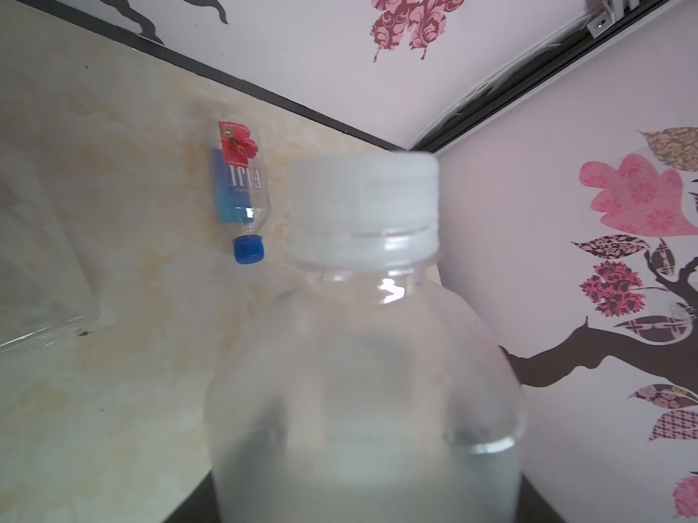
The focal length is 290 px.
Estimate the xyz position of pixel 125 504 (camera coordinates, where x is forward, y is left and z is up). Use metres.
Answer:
(0.239, 0.170, -0.174)

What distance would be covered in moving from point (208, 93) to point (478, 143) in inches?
21.19

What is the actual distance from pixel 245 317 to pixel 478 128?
1.972 ft

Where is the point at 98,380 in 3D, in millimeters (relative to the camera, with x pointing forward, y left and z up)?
(246, 199, -88)

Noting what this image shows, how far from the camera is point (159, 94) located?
0.34 m

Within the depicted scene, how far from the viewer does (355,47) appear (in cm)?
45.1

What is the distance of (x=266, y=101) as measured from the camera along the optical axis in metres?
0.46

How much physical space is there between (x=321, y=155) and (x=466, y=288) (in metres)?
0.42

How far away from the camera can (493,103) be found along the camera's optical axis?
590 millimetres

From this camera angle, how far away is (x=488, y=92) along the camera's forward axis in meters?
0.60

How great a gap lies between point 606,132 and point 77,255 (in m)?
0.73

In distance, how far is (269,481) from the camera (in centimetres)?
7.2

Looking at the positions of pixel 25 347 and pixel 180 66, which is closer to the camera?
pixel 25 347

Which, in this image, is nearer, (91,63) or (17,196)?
(17,196)

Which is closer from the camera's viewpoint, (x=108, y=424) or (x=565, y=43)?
(x=108, y=424)

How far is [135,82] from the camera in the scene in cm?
32.3

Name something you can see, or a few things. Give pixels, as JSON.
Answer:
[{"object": "clear white-capped bottle", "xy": [363, 362]}]

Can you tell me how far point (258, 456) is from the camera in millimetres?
71
